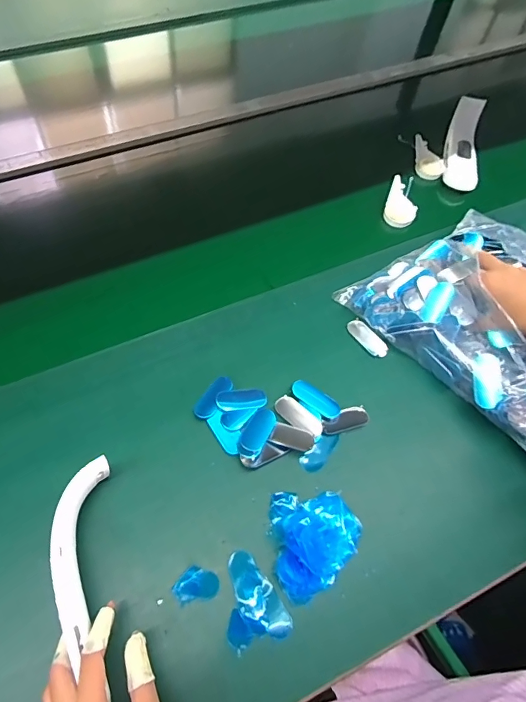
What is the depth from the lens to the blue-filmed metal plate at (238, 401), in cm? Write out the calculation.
Edges: (215, 402), (266, 397)
True span parallel to the image plane: about 5.8 cm
Span in pixels = sqrt((266 - 215)^2 + (402 - 397)^2) = 51 px
Focal length: about 410 px
Distance from the camera = focal length * true span / span in pixels = 410 * 5.8 / 51 = 46.6 cm
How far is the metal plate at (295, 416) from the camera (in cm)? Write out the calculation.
Edges: (277, 399), (320, 435)
True span parallel to the image plane: about 6.3 cm
Span in pixels = sqrt((320 - 277)^2 + (435 - 399)^2) = 56 px
Distance from the camera = focal length * true span / span in pixels = 410 * 6.3 / 56 = 46.1 cm
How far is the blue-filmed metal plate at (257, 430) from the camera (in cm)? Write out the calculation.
Edges: (271, 410), (241, 457)
True span parallel to the image plane: about 6.1 cm
Span in pixels = sqrt((271 - 241)^2 + (457 - 410)^2) = 56 px
Distance from the camera = focal length * true span / span in pixels = 410 * 6.1 / 56 = 44.7 cm
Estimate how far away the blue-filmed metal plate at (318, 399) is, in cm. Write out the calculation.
Edges: (291, 385), (338, 415)
True span parallel to the image plane: about 6.4 cm
Span in pixels = sqrt((338 - 291)^2 + (415 - 385)^2) = 56 px
Distance from the camera = focal length * true span / span in pixels = 410 * 6.4 / 56 = 46.9 cm
